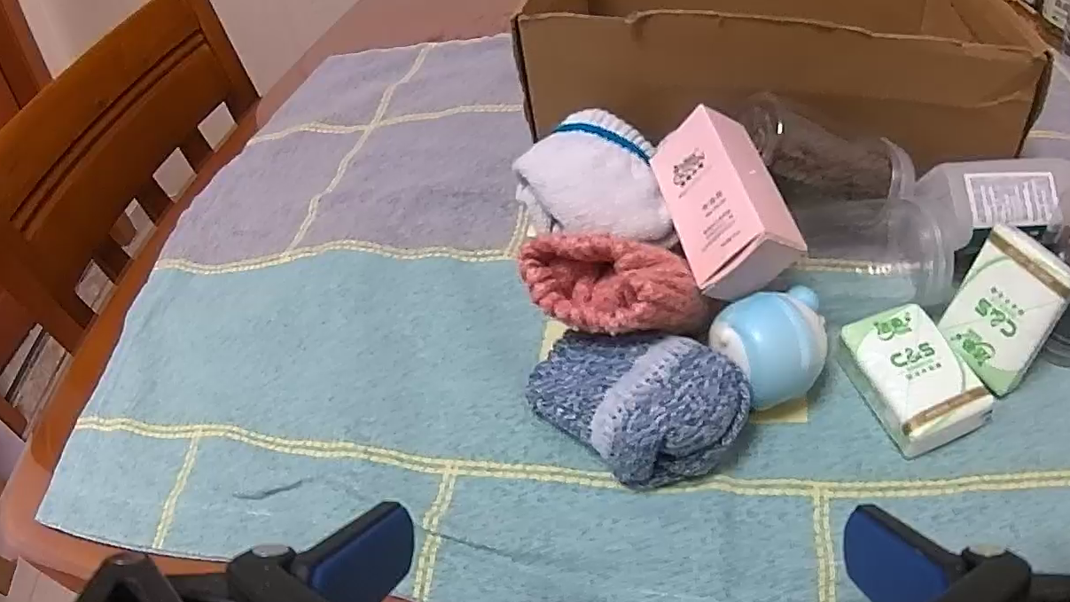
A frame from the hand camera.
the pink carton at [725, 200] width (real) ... 2 in
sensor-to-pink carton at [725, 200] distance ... 10 in
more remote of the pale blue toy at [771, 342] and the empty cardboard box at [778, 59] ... the empty cardboard box
